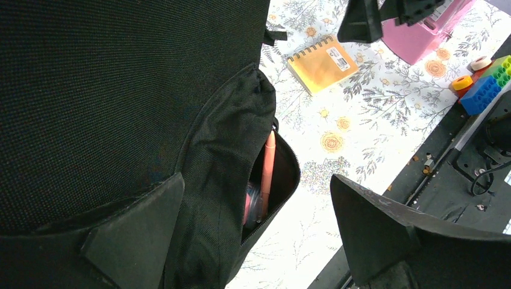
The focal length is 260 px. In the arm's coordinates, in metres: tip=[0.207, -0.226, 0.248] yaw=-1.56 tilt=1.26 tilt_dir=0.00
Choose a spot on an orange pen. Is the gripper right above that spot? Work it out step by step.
Orange pen: at (270, 147)
Where the gripper would land: (248, 214)
Offset right in the image ≈ 0.022 m
Offset up in the image ≈ 0.063 m
Image right, in the arm's axes = (cos(yaw), sin(yaw)) = (cos(-1.56), sin(-1.56)) = (0.011, -1.000)
Image up, in the arm's axes = (-sin(yaw), cos(yaw)) = (1.000, 0.011)
Move = offset right × image right + offset up × image up = 0.022 × (0.011, -1.000) + 0.063 × (1.000, 0.011) = (0.063, -0.021) m
New position = tip + move = (0.207, -0.226) + (0.063, -0.021) = (0.270, -0.247) m
Distance to move = √(0.063² + (-0.021)²) = 0.066 m
Lined up (within 0.02 m)? 0.066 ≥ 0.02, so no
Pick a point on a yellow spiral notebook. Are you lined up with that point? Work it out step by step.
Yellow spiral notebook: at (322, 65)
Where the gripper would land: (248, 214)
Offset right in the image ≈ 0.127 m
Offset up in the image ≈ 0.267 m
Image right, in the arm's axes = (cos(yaw), sin(yaw)) = (cos(-1.56), sin(-1.56)) = (0.011, -1.000)
Image up, in the arm's axes = (-sin(yaw), cos(yaw)) = (1.000, 0.011)
Move = offset right × image right + offset up × image up = 0.127 × (0.011, -1.000) + 0.267 × (1.000, 0.011) = (0.268, -0.124) m
New position = tip + move = (0.207, -0.226) + (0.268, -0.124) = (0.475, -0.350) m
Distance to move = √(0.268² + (-0.124)²) = 0.295 m
Lined up (within 0.02 m)? 0.295 ≥ 0.02, so no
